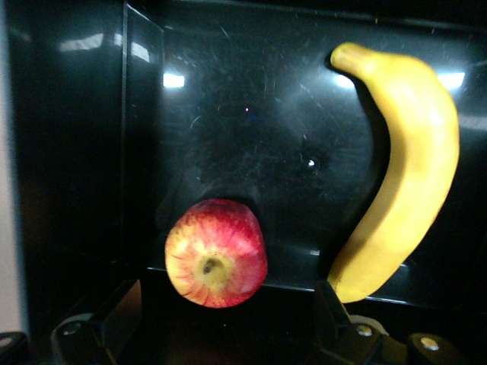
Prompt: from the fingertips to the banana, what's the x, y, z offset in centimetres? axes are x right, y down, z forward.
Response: 11.4, -7.4, 3.0

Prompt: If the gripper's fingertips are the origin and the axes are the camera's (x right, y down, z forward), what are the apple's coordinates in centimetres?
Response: -0.8, -2.0, 1.9

